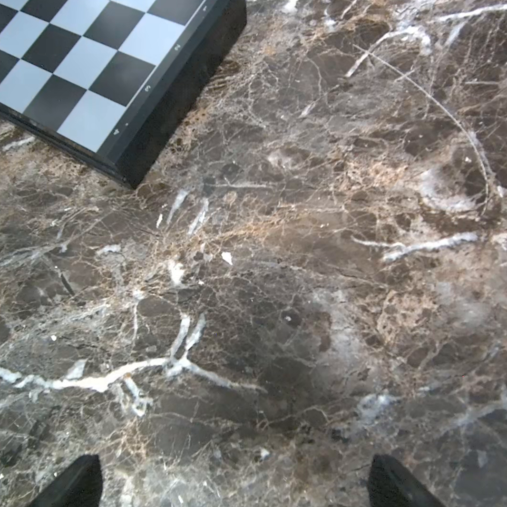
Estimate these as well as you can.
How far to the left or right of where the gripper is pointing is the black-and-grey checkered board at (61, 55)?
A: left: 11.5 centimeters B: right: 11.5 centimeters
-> A
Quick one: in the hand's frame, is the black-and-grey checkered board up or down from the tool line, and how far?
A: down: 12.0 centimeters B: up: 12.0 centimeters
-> B
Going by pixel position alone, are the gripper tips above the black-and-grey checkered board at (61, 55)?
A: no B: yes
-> A
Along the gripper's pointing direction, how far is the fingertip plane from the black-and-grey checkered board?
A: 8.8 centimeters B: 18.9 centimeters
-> B
